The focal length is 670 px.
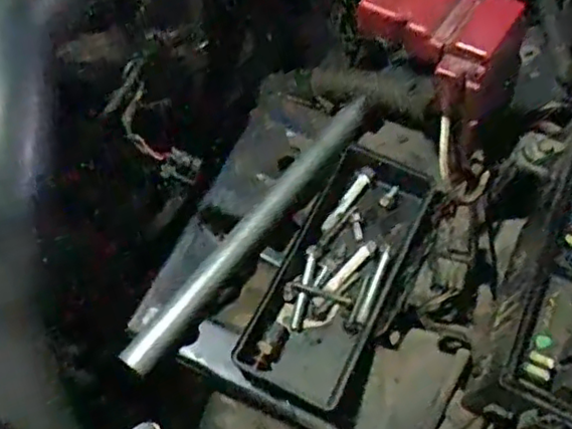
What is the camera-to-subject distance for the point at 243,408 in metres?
0.581

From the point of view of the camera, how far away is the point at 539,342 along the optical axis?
1.305 feet

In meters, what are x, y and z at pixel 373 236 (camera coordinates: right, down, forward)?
(0.078, 0.020, 0.602)

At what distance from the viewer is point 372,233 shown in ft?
1.981

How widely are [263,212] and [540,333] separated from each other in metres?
0.262

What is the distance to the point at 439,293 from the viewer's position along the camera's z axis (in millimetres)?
482

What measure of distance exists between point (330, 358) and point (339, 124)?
0.711 feet

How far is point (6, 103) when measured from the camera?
1.404 feet

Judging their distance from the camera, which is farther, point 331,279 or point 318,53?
point 318,53

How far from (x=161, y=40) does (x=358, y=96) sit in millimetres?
194

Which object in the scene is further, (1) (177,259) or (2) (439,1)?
(1) (177,259)

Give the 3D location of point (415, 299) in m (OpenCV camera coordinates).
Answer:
(0.095, 0.063, 0.495)

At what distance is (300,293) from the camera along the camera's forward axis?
56.9 cm

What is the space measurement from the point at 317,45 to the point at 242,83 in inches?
3.52

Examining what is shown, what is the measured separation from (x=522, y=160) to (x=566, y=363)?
6.57 inches

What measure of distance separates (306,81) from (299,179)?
0.126 m

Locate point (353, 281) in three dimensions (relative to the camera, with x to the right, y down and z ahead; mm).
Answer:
(58, 58, 582)

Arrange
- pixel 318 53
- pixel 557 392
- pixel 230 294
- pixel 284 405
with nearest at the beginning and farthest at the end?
pixel 557 392, pixel 284 405, pixel 230 294, pixel 318 53

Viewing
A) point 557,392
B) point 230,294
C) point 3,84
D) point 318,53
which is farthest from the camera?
point 318,53

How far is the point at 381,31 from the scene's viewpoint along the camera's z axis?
46.4 centimetres

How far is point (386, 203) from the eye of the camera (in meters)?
0.616

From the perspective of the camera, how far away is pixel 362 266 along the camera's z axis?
1.923 feet

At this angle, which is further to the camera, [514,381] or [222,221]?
[222,221]
